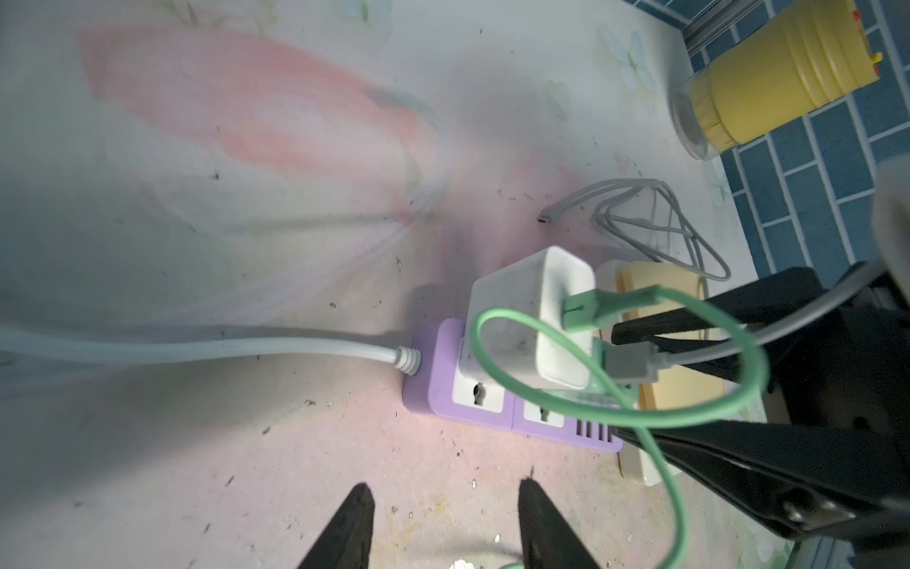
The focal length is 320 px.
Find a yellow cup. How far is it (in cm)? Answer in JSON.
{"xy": [807, 58], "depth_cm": 32.8}
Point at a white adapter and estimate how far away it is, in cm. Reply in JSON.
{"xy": [529, 287], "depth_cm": 13.6}
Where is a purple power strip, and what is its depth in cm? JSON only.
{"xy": [437, 340], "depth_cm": 16.9}
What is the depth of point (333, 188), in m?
0.180
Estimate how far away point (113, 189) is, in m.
0.133
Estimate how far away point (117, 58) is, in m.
0.141
